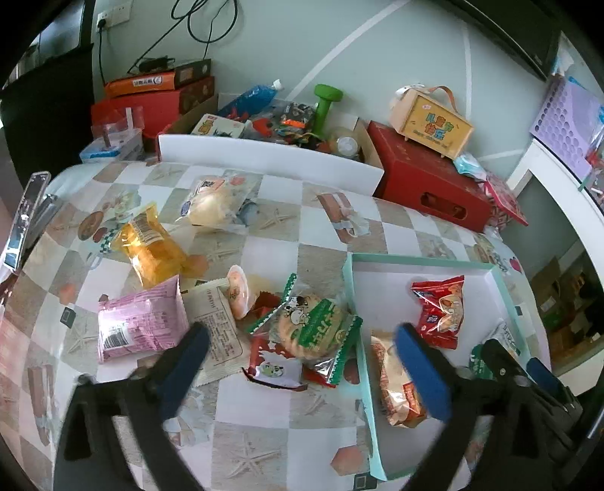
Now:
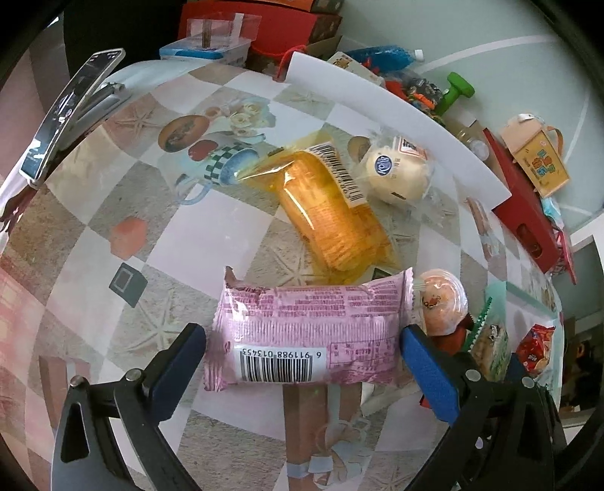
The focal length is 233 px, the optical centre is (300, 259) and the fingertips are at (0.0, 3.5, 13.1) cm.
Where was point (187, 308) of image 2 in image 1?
[92, 324]
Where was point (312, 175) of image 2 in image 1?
[129, 235]
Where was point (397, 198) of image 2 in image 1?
[201, 227]
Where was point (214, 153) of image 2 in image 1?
[105, 235]
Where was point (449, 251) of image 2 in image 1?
[281, 249]
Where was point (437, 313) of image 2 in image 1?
[237, 300]
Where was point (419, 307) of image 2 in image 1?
[219, 298]
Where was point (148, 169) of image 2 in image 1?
[73, 253]
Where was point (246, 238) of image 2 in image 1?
[118, 281]
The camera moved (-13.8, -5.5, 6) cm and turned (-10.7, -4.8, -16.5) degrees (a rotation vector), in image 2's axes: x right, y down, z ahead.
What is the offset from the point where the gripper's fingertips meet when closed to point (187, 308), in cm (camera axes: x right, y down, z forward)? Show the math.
Same point in image 1: (92, 324)
Lens distortion: large, but it has little effect on this depth
Without the rotation = (92, 324) rotated by (10.7, 4.8, 16.5) degrees = (123, 223)
Parallax in y = 223 - 308 = -85 px
Pixels from centre = 223 - 259 = -36 px
Depth = (focal length · move down - pixels from centre · move ahead) / parallax = (233 · (-5.5) - (-36) · 6) / (-85) = (-1281.5 - (-216)) / (-85) = -1065.5 / (-85) = 12.5 cm
Right of the camera ≈ -6.8 cm
Down from the camera ≈ 2.9 cm
Offset = (right, down, depth) - fingertips = (-6.8, 2.9, 12.5) - (0.0, 3.5, 13.1) = (-6.8, -0.6, -0.6) cm
Between the fingers? no
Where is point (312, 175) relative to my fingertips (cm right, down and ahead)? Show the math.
Same point in image 1: (129, 235)
Lens distortion: too large to triangulate
Depth ≈ 12.1 cm
Right of the camera ≈ 0.6 cm
Down from the camera ≈ -4.6 cm
Offset = (right, down, depth) - fingertips = (0.6, -4.6, 12.1) - (0.0, 3.5, 13.1) = (0.6, -8.1, -1.0) cm
Between the fingers? no
